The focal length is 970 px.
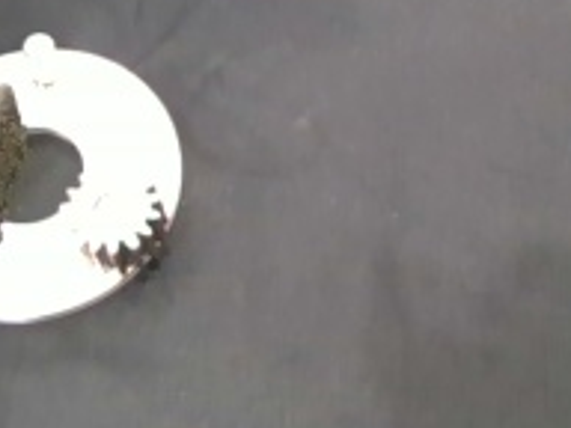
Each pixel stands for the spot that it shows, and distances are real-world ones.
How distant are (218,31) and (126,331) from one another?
6.34 inches

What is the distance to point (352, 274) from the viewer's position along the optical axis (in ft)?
1.414

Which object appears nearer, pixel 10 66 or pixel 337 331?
pixel 337 331

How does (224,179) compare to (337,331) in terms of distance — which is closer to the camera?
(337,331)

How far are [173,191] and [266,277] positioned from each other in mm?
58

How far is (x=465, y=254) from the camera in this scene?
17.11 inches

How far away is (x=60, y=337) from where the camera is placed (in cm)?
42.1

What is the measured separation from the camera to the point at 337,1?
1.618 ft

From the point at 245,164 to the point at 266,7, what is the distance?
92 millimetres

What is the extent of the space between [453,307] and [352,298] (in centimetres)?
4.4

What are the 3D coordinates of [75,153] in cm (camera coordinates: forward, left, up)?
(45.8, 9.9, 2.9)

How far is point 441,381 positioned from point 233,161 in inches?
5.45

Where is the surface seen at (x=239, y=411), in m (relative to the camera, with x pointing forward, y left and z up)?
(0.407, 0.019, -0.082)

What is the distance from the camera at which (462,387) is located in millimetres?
411

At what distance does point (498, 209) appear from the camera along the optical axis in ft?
1.455

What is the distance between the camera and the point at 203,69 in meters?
0.477

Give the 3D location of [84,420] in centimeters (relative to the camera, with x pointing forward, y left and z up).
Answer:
(40.6, 8.3, -8.5)

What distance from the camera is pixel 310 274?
431mm

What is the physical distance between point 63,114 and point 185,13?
0.084m

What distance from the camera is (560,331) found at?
420 mm
